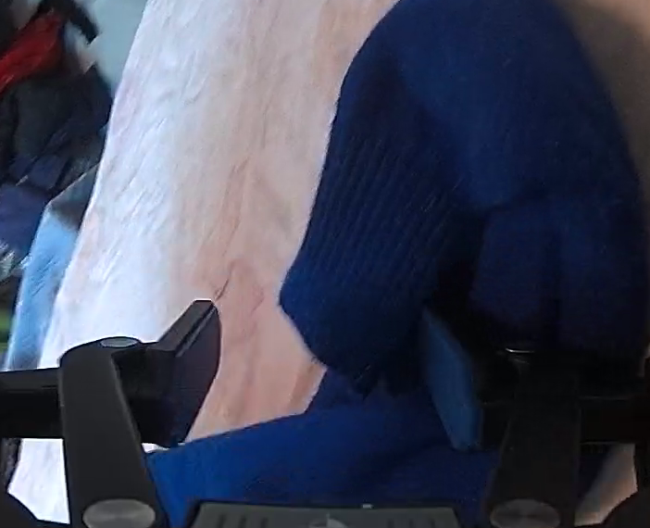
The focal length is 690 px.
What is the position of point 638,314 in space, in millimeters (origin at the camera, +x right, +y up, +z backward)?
(47, -9, -98)

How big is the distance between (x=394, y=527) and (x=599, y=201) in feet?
0.200

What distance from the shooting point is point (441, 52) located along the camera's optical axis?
0.380 feet

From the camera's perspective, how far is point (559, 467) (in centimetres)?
7.1

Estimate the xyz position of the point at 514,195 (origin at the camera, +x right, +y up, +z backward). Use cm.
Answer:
(2.9, 1.0, -10.3)

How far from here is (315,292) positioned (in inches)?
5.05

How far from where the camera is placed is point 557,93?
0.350ft

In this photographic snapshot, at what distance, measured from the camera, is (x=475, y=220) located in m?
0.112

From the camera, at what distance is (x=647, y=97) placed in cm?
11.4

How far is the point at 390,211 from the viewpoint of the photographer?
0.388 ft

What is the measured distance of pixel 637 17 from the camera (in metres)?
0.117

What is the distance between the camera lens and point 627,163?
0.340 ft

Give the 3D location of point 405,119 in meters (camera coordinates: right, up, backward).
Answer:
(0.014, 0.025, -0.117)
